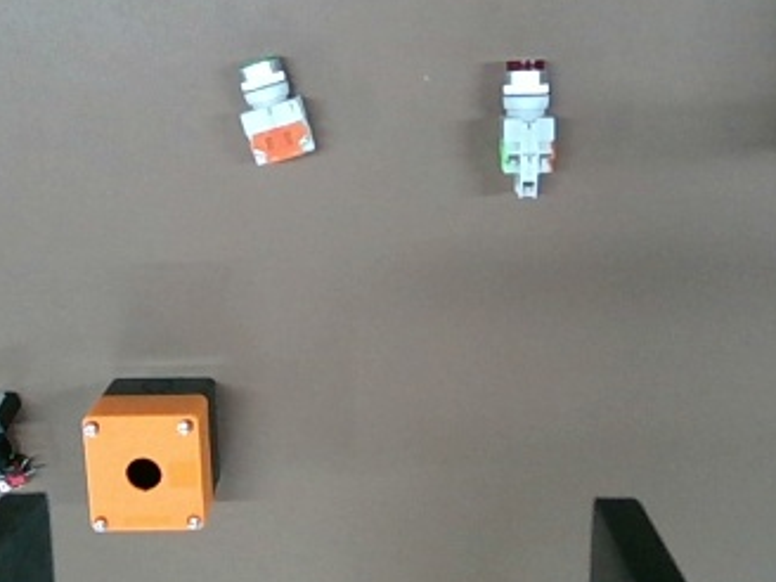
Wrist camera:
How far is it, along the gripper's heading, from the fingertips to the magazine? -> No magazine in view, so I can't say.
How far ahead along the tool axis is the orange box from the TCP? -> Looking down the gripper's axis, the fingertips are behind the orange box by 39.3 cm.
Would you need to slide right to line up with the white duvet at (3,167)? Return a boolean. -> No white duvet in view, so I can't say.
